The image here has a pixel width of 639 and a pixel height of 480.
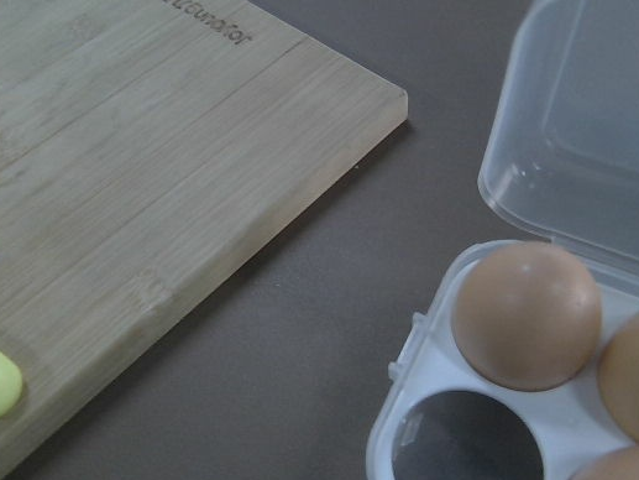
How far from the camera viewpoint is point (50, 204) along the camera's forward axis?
246 millimetres

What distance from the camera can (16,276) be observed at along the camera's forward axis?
22.7cm

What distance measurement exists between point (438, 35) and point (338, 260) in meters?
0.149

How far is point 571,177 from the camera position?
9.72 inches

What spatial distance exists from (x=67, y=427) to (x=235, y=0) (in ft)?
0.743

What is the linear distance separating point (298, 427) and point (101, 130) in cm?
16.2

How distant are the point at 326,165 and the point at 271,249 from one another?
4.3cm

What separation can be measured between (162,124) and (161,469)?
150 mm

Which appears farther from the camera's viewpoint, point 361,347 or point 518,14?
point 518,14

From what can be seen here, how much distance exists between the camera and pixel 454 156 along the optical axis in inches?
10.31

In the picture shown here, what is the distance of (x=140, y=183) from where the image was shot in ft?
0.814

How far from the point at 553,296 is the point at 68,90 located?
0.793 feet

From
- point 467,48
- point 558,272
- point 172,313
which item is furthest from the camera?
point 467,48

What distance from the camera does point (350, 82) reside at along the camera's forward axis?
0.271 m

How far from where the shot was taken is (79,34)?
31.0 cm

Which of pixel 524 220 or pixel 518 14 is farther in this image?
pixel 518 14

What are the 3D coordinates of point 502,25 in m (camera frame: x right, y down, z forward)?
(0.098, -0.115, 0.309)

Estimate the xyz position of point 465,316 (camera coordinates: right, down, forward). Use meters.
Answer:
(0.044, 0.023, 0.173)

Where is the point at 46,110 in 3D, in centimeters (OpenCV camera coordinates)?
(-12.9, -6.1, 27.9)

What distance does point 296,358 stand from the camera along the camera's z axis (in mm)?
215

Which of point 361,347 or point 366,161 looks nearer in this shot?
point 361,347

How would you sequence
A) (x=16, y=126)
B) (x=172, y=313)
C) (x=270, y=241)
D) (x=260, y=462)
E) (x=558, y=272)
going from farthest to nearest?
(x=16, y=126) > (x=270, y=241) > (x=172, y=313) > (x=260, y=462) > (x=558, y=272)

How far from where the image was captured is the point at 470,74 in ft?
0.953
